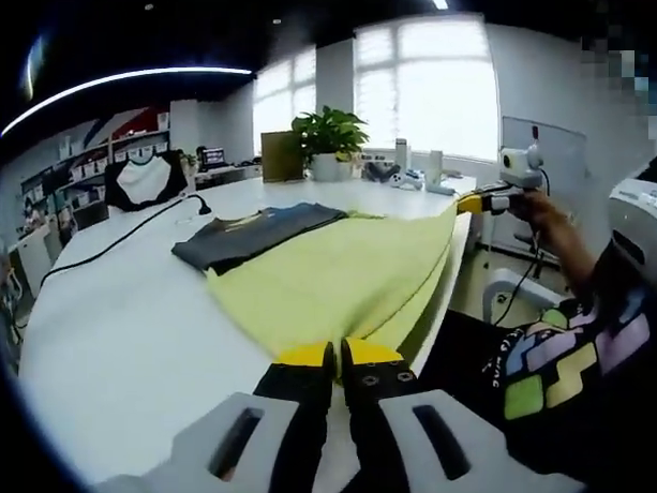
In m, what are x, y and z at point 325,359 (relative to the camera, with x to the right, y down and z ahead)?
(-0.002, 0.051, 0.093)

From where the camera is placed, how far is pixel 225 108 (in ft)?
13.87

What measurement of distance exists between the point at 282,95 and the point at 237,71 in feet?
3.46

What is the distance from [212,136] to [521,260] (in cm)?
609.8

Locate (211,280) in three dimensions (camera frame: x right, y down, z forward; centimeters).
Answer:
(-13.8, 4.0, 23.9)

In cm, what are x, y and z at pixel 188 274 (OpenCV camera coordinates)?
(-19.1, 3.9, 26.1)

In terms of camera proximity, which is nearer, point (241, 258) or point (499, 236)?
point (241, 258)

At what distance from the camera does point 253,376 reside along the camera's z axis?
13.5 cm

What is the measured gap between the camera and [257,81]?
3407 mm

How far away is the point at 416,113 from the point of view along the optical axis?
79.87 inches

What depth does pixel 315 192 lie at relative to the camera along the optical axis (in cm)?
75.8

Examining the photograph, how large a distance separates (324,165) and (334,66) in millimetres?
2437

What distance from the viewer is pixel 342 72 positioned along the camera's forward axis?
2312 millimetres

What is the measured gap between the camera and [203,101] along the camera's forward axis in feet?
12.85

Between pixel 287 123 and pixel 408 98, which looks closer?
pixel 408 98

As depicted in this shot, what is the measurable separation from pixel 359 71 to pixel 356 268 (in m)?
3.00

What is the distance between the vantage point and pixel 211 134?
4.33m

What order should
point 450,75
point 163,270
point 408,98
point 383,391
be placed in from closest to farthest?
point 383,391 → point 163,270 → point 450,75 → point 408,98

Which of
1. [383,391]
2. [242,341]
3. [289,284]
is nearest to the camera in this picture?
[383,391]

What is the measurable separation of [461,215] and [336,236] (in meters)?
0.34

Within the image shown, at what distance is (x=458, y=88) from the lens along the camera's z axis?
161.0 centimetres

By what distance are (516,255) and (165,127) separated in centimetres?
624.6

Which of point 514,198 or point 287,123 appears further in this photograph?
point 287,123
